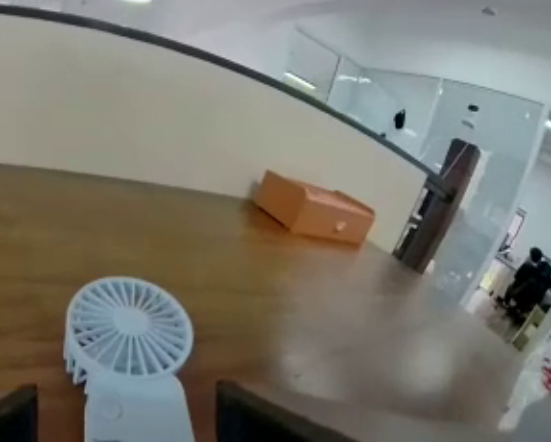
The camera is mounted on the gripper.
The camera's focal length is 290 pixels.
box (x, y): x=313, y=208
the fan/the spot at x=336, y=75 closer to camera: fan
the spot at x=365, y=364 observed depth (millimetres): 271
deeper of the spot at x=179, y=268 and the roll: not visible
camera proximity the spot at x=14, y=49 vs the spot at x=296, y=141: spot at x=14, y=49
